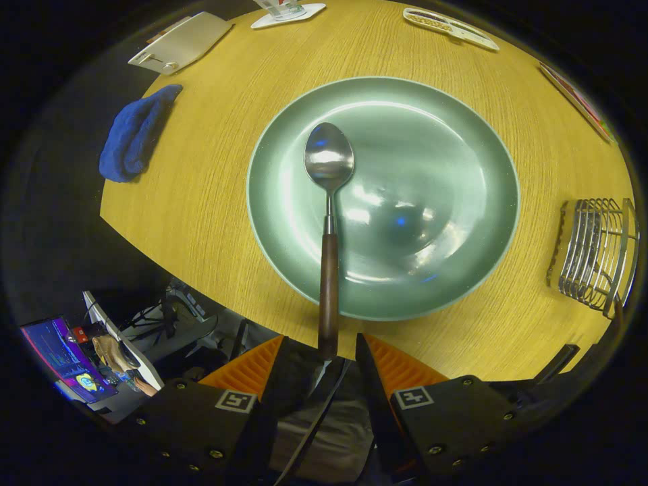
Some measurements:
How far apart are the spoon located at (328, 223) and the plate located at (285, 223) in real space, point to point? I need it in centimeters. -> 4.4 centimeters
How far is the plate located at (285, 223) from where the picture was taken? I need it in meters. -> 0.187 meters
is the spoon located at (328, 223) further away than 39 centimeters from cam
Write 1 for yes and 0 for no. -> 0
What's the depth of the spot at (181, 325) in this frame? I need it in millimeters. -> 1287 millimeters
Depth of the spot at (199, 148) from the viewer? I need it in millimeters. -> 221 millimeters
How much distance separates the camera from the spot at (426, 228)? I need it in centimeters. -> 16.1 centimeters
